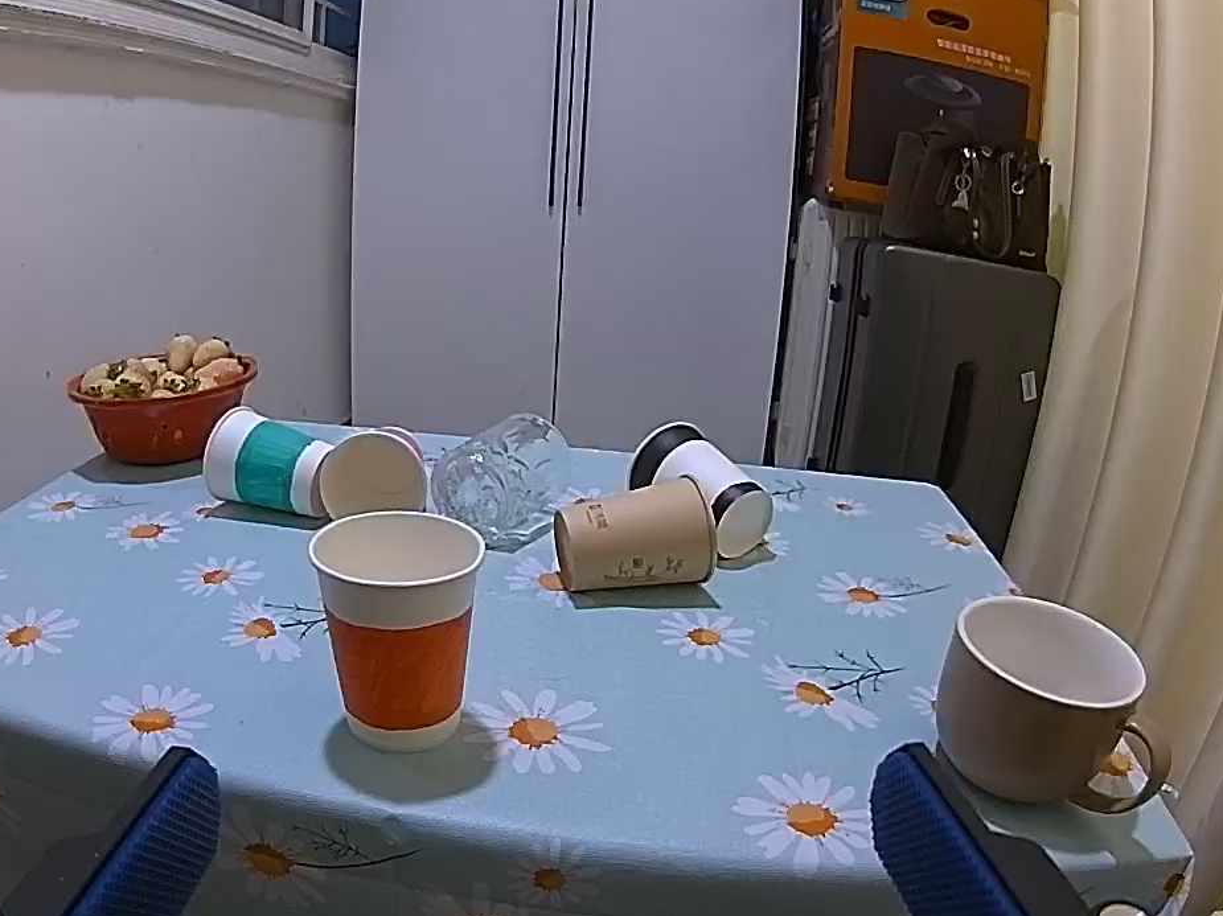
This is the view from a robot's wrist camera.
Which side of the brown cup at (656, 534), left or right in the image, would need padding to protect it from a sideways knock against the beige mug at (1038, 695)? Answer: Right.
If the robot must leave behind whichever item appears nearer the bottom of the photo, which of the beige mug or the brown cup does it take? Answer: The brown cup.
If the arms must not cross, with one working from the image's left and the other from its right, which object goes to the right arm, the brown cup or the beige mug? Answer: The beige mug.
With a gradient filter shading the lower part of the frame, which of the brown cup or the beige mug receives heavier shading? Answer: The beige mug.
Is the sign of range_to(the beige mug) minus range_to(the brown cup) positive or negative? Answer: Negative.
